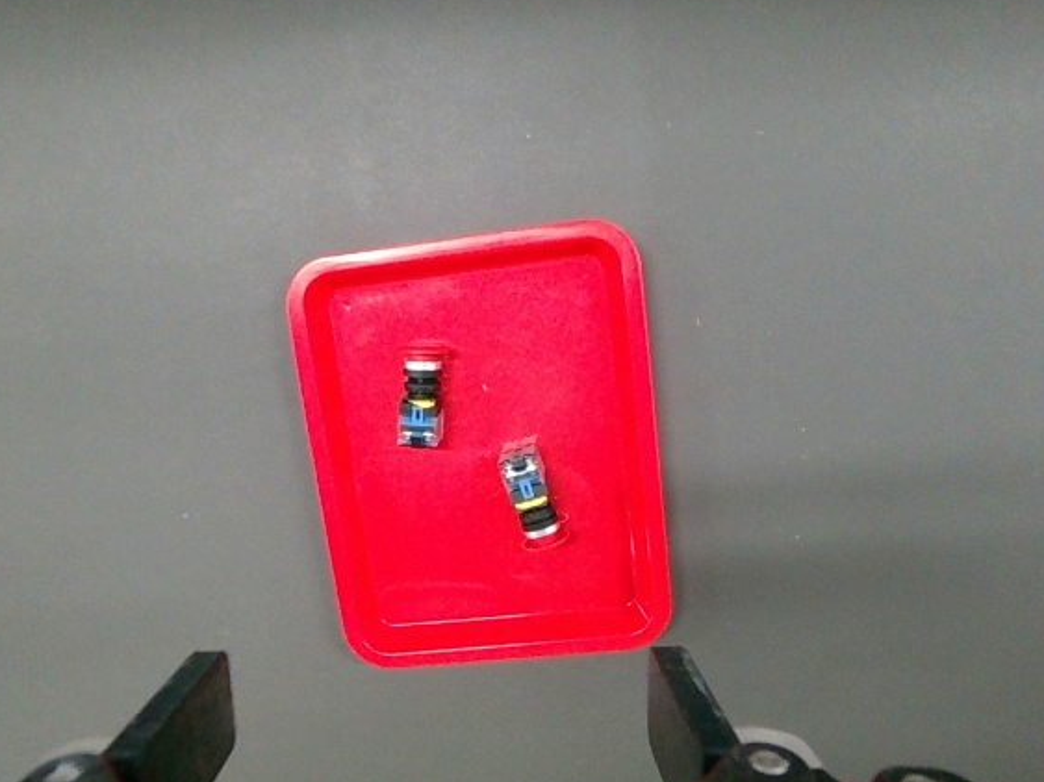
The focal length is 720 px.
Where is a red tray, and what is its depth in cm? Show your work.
Pixel: (538, 310)
Edges: (457, 240), (516, 656)
Size in pixels = sqrt((516 - 457)^2 + (656 - 240)^2) = 420 px
Actual size: about 33.2 cm
Depth = focal length * actual size / size in pixels = 720 * 33.2 / 420 = 56.9 cm
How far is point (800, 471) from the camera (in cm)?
55.8
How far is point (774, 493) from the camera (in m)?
0.56
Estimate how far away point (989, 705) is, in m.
0.58
